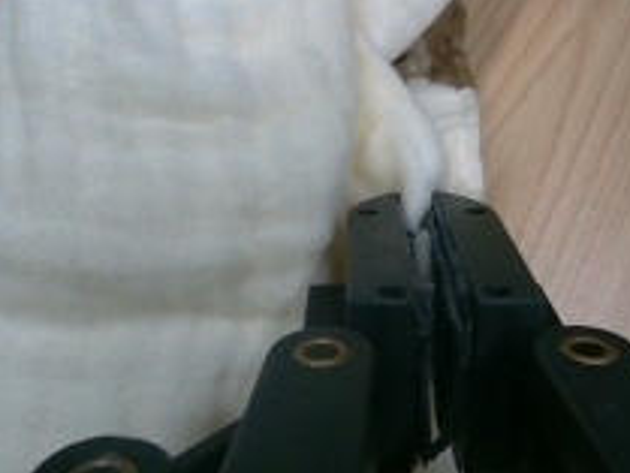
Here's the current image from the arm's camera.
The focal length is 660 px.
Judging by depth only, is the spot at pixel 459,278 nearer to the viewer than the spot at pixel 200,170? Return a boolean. true
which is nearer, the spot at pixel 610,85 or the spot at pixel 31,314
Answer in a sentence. The spot at pixel 31,314 is nearer.
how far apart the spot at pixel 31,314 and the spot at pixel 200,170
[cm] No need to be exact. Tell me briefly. Close to 3 cm.
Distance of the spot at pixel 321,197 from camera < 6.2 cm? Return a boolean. false
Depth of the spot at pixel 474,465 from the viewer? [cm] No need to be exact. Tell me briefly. Approximately 8 cm.
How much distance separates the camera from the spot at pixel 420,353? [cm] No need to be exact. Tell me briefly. Depth: 9 cm.
